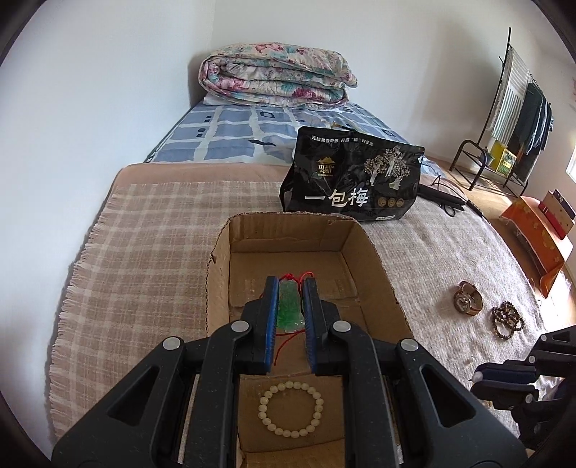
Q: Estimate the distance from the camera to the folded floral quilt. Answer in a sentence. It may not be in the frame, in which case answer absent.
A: The folded floral quilt sits about 0.84 m away.
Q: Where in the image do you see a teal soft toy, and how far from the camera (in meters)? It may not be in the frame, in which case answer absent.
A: absent
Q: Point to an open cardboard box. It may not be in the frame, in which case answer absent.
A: (220,259)
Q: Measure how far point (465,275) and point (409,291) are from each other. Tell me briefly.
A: 0.16 m or so.
